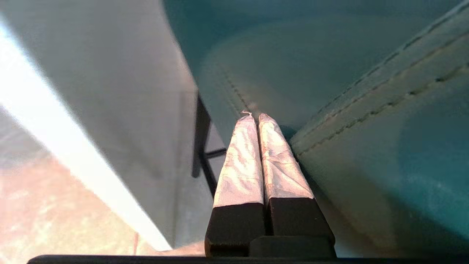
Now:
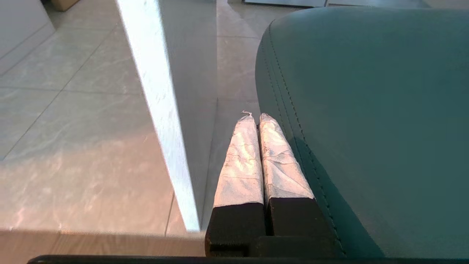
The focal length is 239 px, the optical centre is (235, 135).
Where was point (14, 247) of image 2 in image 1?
out of view
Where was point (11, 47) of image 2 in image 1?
out of view
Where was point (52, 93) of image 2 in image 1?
out of view
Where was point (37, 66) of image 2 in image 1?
out of view
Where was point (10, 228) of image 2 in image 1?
out of view
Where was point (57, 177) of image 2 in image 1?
out of view
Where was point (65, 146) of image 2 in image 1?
out of view
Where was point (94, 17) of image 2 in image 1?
out of view
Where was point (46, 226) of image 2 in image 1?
out of view
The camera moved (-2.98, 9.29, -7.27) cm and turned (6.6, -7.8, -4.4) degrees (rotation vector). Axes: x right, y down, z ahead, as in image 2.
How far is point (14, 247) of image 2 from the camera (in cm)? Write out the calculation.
Match in image 1: out of view, so can't triangulate
Depth ≈ 63.1 cm
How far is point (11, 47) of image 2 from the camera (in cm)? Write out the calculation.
Match in image 1: out of view, so can't triangulate
Depth ≈ 114.3 cm
